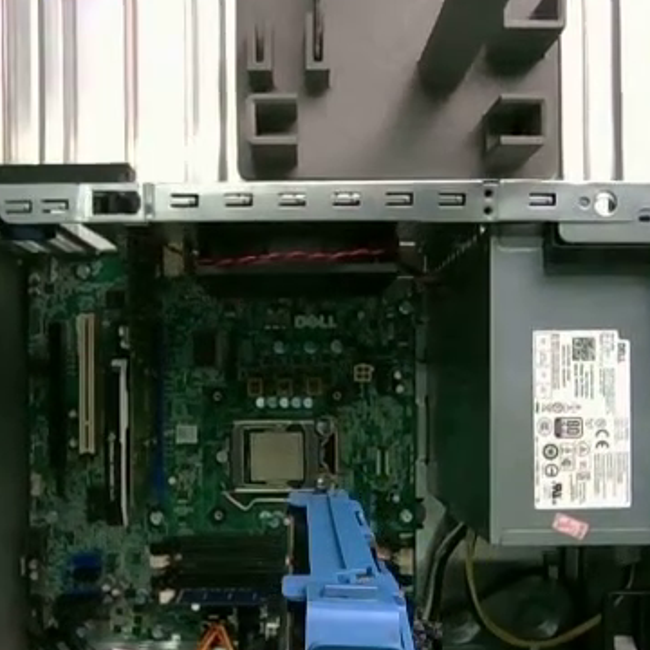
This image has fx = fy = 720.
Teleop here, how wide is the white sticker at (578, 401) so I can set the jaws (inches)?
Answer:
1.7 inches
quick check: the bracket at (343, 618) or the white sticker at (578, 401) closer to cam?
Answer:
the bracket
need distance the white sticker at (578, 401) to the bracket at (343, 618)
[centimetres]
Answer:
21.3 centimetres
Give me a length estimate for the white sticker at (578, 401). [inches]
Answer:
3.0 inches
